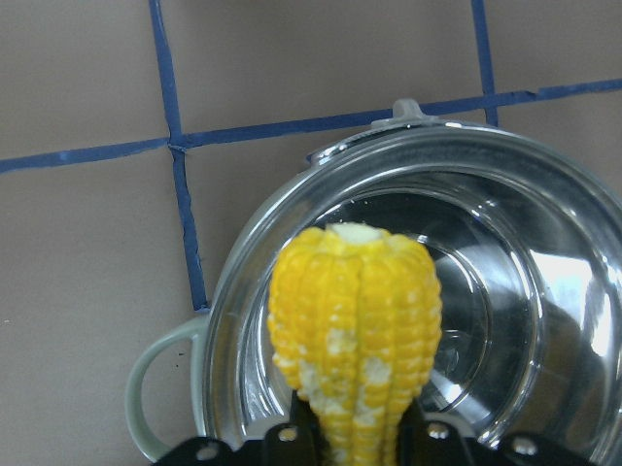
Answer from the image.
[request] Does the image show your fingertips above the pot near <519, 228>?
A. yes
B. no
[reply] B
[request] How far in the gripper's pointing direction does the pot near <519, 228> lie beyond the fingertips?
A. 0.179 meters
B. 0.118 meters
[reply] B
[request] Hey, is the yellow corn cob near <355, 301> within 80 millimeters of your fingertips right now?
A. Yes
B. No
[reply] A
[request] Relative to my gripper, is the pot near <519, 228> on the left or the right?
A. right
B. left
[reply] A
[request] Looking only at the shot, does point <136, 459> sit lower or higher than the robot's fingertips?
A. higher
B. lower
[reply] B
